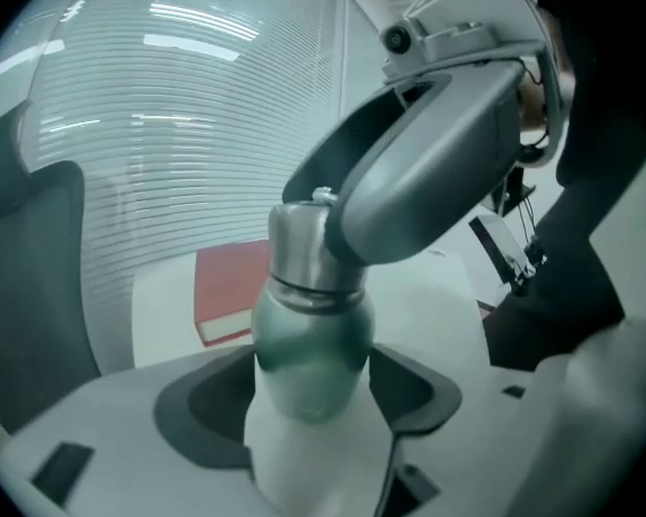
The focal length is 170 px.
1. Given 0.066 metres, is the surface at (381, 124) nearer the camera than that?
No.
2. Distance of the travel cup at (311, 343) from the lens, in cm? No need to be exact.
I'd estimate 6 centimetres.
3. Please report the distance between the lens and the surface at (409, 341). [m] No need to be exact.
It's 0.17 metres away.
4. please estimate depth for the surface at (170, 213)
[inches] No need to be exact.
I'd say 12 inches.
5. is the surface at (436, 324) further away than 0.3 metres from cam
No.
